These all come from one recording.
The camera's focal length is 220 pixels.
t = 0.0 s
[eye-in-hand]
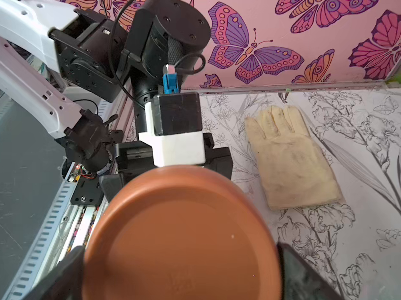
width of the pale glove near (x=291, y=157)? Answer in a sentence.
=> The pale glove near (x=291, y=157) is roughly 14 centimetres across.
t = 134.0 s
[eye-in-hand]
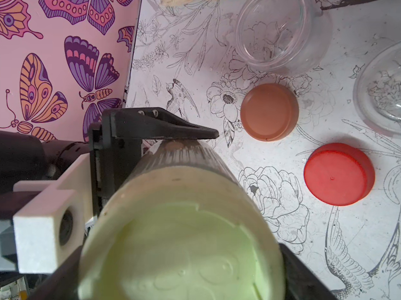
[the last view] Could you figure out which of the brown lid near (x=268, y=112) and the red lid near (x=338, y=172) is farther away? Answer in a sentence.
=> From the camera's viewpoint, the farther of the brown lid near (x=268, y=112) and the red lid near (x=338, y=172) is the brown lid.
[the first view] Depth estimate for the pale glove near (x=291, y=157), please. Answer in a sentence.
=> Relative to the camera, the pale glove near (x=291, y=157) sits at a depth of 46 centimetres.
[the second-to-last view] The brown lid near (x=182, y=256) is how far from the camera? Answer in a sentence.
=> From the look of it, the brown lid near (x=182, y=256) is 8 centimetres from the camera.
